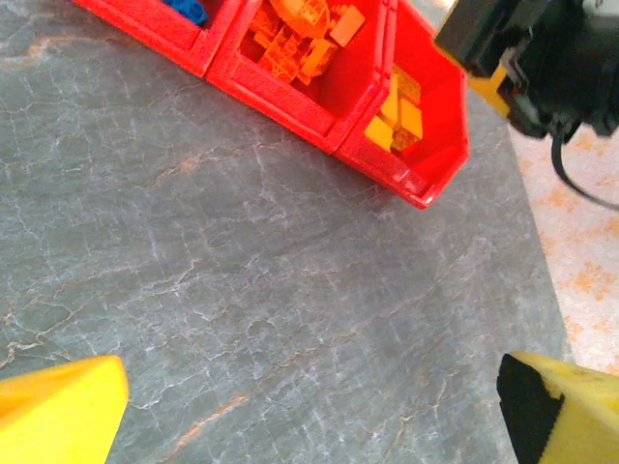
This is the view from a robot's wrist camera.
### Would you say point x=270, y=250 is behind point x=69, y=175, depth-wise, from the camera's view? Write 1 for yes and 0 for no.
1

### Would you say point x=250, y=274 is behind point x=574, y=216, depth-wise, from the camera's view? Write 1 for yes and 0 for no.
0

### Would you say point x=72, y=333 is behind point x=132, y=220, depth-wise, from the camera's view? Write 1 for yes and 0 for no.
0

